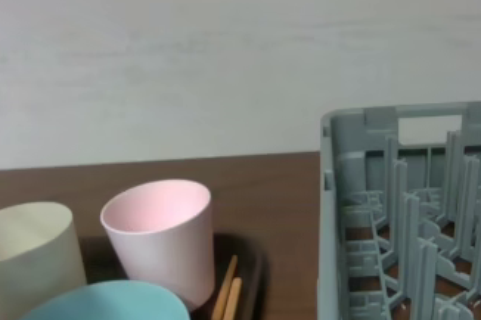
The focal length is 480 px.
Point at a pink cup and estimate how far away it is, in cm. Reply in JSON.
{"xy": [158, 214], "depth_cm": 37.6}
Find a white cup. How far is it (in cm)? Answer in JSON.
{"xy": [0, 244], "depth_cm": 34.4}
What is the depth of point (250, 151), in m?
0.630
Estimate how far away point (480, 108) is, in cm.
43.8
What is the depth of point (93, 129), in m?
0.622
